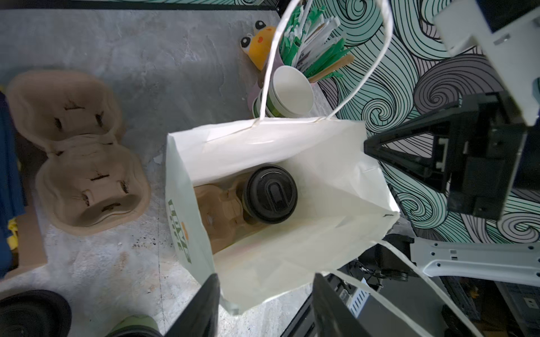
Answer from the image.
how far to the bag located at (263, 146) from the fingertips 0.158 m.
